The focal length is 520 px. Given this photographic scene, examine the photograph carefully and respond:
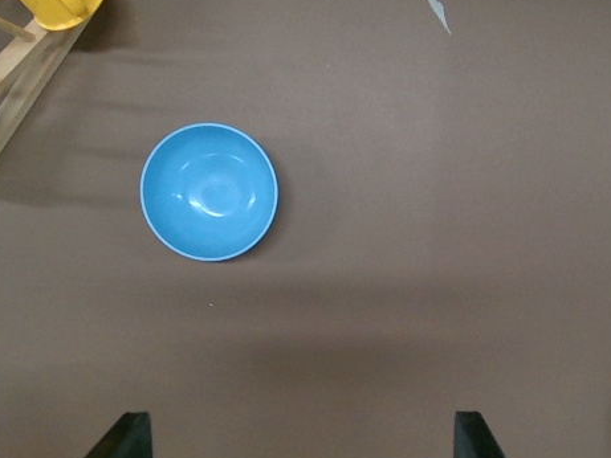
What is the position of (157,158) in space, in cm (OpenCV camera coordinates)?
(-14.3, -6.9, 50.6)

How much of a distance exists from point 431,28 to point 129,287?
42.8 centimetres

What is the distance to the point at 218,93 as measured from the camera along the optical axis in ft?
1.803

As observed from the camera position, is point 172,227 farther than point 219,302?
No

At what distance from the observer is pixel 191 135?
51.2 cm

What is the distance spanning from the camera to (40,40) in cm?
50.5

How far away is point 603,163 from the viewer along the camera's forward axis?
20.96 inches

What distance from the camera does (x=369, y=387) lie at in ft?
1.859

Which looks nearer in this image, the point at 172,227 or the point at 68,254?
the point at 172,227

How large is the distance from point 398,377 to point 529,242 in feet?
0.678

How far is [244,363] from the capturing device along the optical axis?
57.2 cm

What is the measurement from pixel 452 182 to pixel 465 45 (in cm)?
14.4

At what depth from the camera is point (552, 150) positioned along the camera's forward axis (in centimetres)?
53.4

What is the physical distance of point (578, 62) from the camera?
525 mm

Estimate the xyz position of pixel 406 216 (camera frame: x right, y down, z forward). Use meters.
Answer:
(0.109, -0.014, 0.549)

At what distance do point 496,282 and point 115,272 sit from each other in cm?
41.6

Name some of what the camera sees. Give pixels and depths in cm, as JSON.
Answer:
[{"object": "blue bowl", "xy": [210, 191], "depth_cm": 54.8}]

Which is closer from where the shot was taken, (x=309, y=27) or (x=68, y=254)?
(x=309, y=27)
